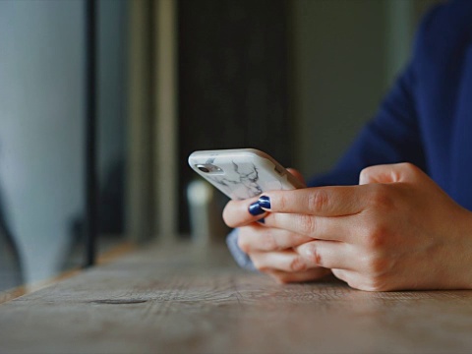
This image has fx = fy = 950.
Q: How far back from the lens is the smartphone at x=242, y=172?
A: 27.7 inches.
